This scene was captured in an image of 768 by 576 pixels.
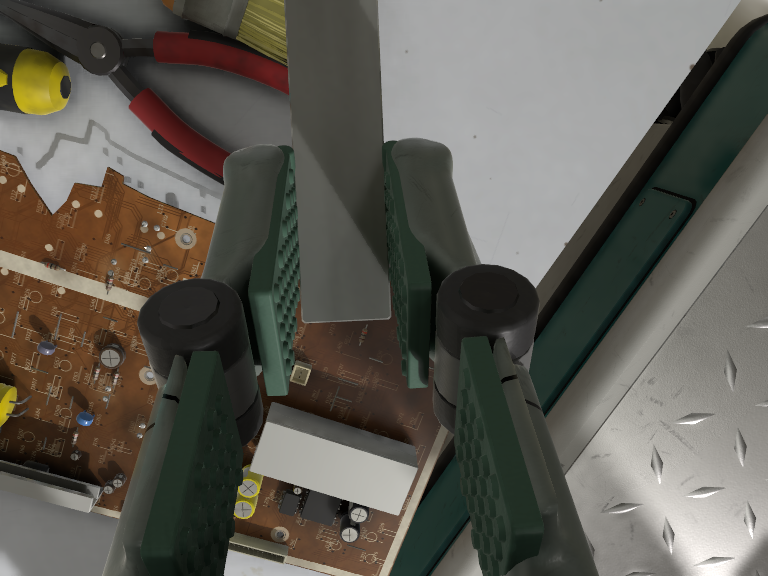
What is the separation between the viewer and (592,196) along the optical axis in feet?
0.95

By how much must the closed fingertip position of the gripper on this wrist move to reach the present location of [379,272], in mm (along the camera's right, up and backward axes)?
(7, -7, -6)

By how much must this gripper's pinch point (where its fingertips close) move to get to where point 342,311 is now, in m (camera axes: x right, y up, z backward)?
(0.000, -0.014, -0.007)

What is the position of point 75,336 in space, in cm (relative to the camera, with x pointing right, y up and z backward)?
(-12.9, -2.0, -29.7)

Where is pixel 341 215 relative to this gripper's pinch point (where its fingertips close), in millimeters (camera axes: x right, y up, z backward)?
(0, 5, -5)

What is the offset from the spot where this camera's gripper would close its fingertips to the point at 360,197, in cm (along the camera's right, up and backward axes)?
(0.3, 0.8, -0.5)

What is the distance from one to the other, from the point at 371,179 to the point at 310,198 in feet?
0.04

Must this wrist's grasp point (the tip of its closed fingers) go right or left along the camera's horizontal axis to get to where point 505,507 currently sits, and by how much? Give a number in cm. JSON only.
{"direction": "right", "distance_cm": 2.1}

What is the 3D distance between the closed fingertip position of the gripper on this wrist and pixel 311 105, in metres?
0.03

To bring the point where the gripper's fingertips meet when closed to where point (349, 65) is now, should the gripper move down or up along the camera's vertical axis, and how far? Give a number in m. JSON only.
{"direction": "up", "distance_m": 0.033}

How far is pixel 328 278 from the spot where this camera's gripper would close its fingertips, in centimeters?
1.0

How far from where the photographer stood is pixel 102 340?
298 mm

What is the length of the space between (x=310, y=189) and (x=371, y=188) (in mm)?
12

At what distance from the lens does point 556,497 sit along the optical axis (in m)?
0.08

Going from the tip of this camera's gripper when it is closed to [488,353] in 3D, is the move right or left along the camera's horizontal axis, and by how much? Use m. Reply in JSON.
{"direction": "right", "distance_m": 0.022}

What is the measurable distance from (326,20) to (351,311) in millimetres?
57

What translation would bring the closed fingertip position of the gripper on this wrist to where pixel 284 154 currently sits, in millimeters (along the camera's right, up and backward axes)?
(-11, 16, 0)

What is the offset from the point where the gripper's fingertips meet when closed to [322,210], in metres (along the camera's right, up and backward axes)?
(-0.004, 0.006, -0.005)

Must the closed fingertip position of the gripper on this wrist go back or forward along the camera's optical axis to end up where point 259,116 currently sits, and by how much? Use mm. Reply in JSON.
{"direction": "forward", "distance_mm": 148}

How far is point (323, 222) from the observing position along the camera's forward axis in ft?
0.46
